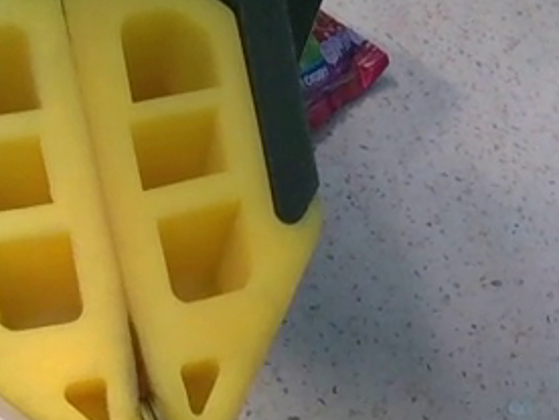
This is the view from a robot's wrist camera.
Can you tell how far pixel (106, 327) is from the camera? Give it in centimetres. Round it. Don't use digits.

Nine centimetres

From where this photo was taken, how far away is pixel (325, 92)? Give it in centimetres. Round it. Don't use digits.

Forty-one centimetres

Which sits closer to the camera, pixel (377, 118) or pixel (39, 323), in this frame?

Pixel (39, 323)

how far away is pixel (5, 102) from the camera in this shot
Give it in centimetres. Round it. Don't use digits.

Nine centimetres

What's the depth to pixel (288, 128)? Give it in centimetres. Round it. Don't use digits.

Ten centimetres

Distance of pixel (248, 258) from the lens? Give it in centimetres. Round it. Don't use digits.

Ten centimetres

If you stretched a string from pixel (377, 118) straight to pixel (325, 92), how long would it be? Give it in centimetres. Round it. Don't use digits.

Four centimetres

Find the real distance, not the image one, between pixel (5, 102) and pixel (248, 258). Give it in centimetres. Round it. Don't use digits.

Four centimetres

